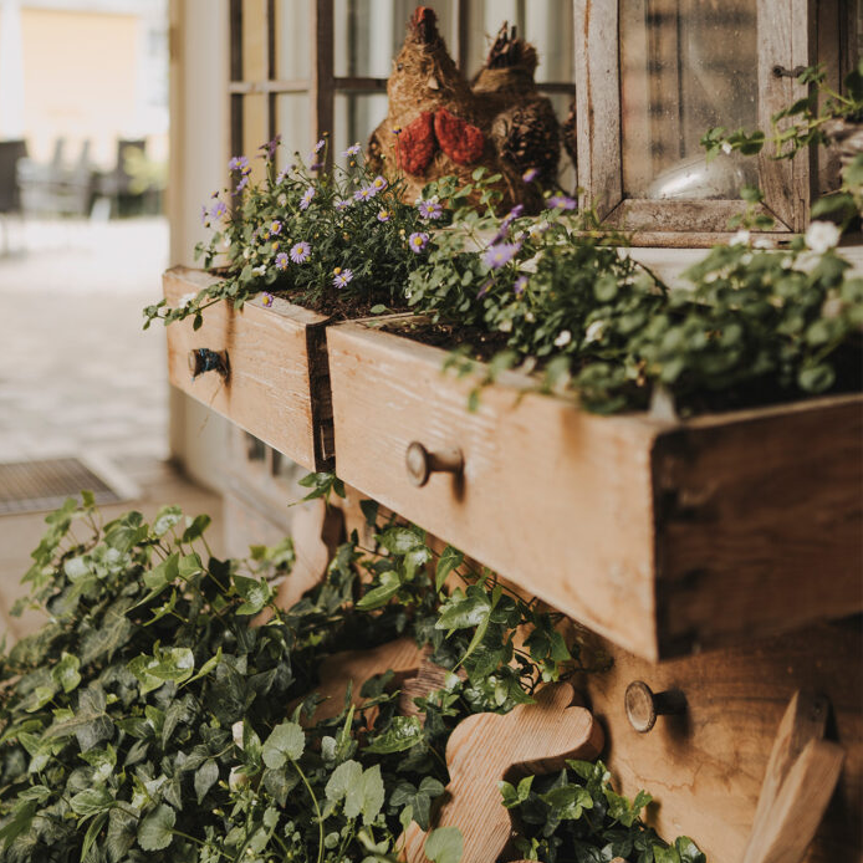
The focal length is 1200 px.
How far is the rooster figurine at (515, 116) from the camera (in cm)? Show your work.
Edges: (502, 24), (555, 188)
Physical size ≈ 21.3 cm
Apparent size = √((555 − 502)² + (188 − 24)²) = 172 px
Distance = focal length × physical size ÷ apparent size = 1200 × 21.3 ÷ 172 = 148.6 cm
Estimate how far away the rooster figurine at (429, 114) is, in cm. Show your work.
Edges: (414, 10), (469, 179)
Physical size ≈ 21.2 cm
Apparent size = √((469 − 414)² + (179 − 10)²) = 178 px
Distance = focal length × physical size ÷ apparent size = 1200 × 21.2 ÷ 178 = 142.9 cm
